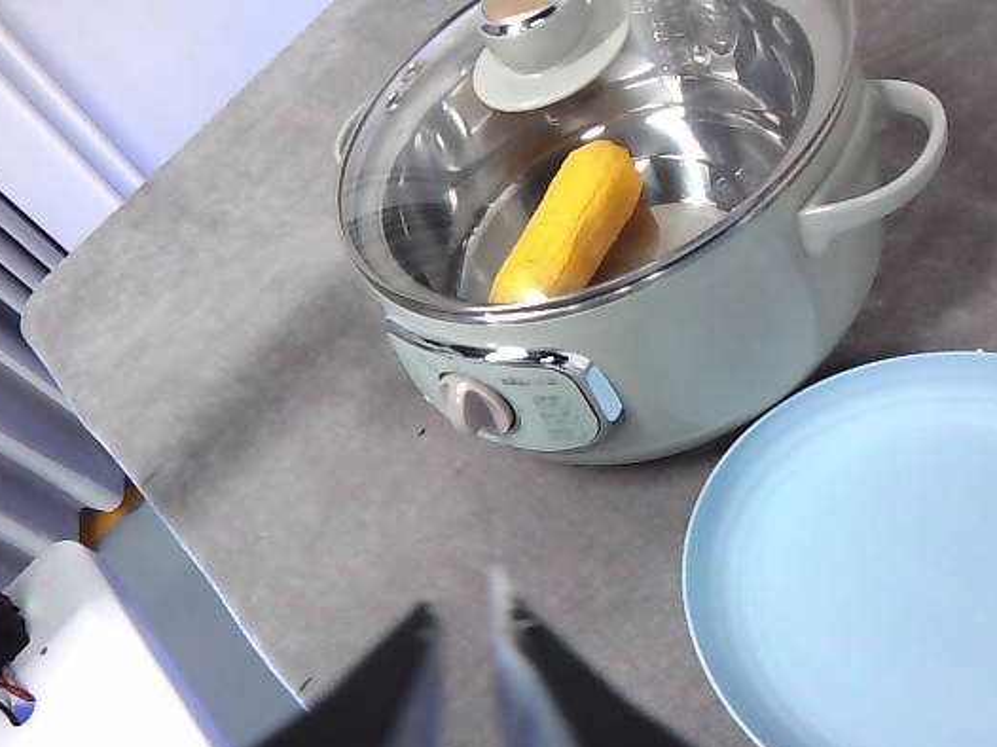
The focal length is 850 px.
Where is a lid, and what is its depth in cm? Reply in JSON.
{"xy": [719, 93], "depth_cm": 43.5}
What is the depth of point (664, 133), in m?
0.47
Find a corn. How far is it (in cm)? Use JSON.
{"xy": [584, 209], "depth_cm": 42.0}
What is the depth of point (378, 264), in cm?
39.9
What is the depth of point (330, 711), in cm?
9.2
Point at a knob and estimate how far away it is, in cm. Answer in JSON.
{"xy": [476, 408], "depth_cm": 38.3}
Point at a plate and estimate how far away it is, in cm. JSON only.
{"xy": [876, 539], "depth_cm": 36.2}
